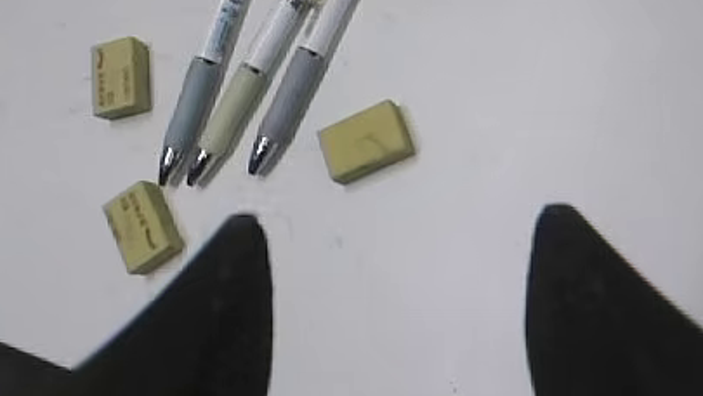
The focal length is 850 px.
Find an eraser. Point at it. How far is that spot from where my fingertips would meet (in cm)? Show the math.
Where the fingertips would meet: at (399, 280), depth ≈ 12.1 cm
Eraser: at (372, 141), depth ≈ 30.8 cm
Forward = object depth - fingertip depth = 30.8 - 12.1 = 18.7 cm
Right of the fingertips ≈ -1.2 cm
Down from the fingertips ≈ -1.1 cm
Distance = √(forward² + right² + down²) = √(18.7² + (-1.2)² + (-1.1)²) = 18.8 cm
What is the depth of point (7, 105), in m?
0.381
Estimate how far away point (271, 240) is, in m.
0.323
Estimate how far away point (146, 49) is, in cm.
36.3
